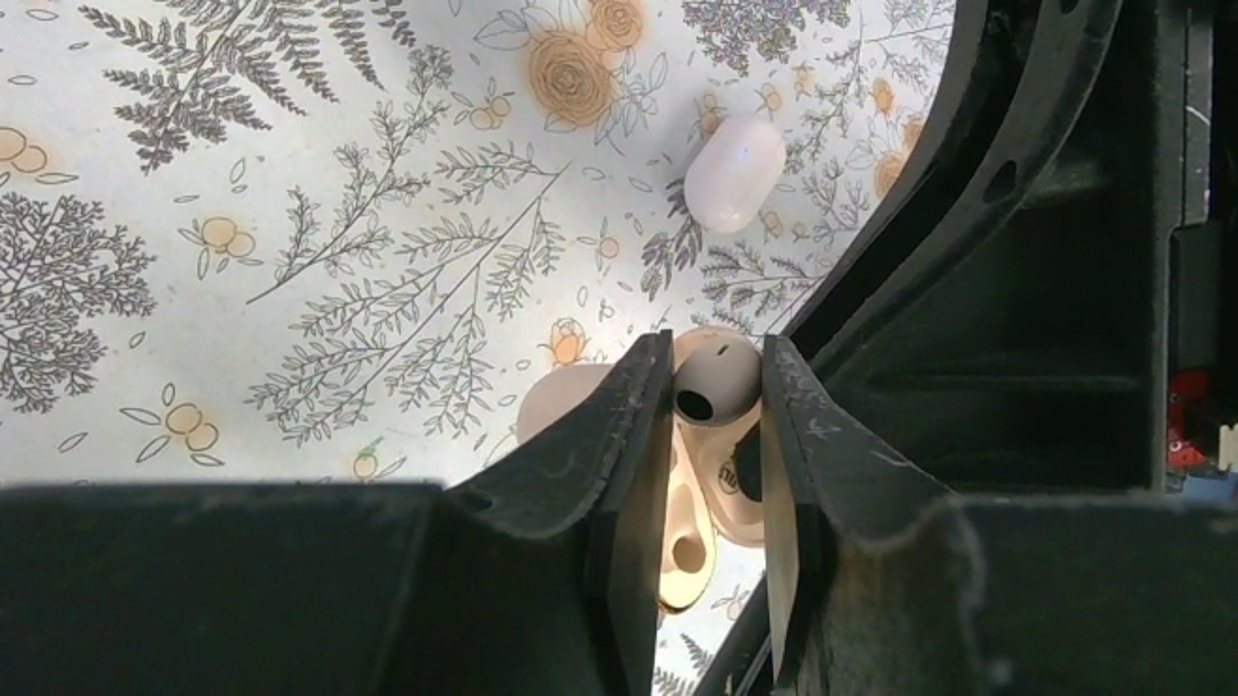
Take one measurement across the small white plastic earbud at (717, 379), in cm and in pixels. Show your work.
Physical span ≈ 1.6 cm
Opposite edges: (717, 335), (717, 426)
Span in pixels = 426 - 335 = 91 px
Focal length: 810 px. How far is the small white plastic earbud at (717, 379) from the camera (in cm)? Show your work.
Distance = focal length · physical span / span in pixels = 810 · 1.6 / 91 = 14.2 cm
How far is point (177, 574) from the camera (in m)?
0.032
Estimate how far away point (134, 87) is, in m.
0.258
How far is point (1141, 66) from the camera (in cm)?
12.9
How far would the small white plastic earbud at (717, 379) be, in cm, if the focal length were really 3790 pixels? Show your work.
Distance = focal length · physical span / span in pixels = 3790 · 1.6 / 91 = 66.6 cm
